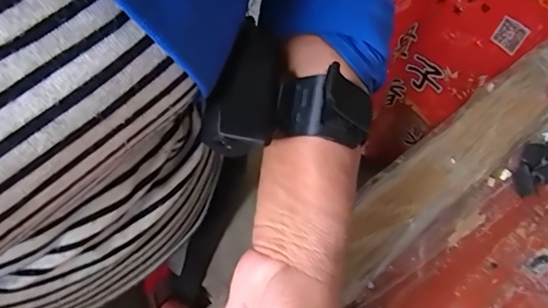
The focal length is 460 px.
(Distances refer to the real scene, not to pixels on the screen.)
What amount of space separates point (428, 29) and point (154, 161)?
59.4 cm

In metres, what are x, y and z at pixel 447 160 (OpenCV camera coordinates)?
(0.123, 0.005, 0.317)

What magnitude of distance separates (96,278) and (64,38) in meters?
0.206

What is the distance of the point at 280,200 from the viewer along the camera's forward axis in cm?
24.7

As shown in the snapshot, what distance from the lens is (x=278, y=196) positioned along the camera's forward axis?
24.9cm

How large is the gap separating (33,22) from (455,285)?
288 millimetres

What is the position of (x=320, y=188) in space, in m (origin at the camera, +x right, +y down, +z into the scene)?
(0.025, 0.018, 0.239)

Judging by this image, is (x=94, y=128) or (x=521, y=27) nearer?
(x=94, y=128)

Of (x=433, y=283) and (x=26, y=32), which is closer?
(x=26, y=32)

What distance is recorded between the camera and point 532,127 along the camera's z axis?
330 millimetres

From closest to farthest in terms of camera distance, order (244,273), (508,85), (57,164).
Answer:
(57,164), (244,273), (508,85)

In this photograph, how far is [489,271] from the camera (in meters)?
0.312

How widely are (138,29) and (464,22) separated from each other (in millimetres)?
640

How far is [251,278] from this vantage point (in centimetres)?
24.4

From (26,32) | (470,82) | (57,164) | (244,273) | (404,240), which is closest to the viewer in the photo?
(26,32)

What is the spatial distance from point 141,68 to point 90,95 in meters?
0.021

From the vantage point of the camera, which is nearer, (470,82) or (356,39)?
(356,39)

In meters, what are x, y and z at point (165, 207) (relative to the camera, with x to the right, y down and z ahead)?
(-0.072, 0.036, 0.318)

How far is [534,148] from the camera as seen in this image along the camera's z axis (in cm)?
33.9

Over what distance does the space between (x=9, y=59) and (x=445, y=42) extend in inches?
27.35

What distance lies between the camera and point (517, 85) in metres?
0.338

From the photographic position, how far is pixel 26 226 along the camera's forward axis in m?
0.193

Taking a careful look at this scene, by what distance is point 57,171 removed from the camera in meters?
0.182
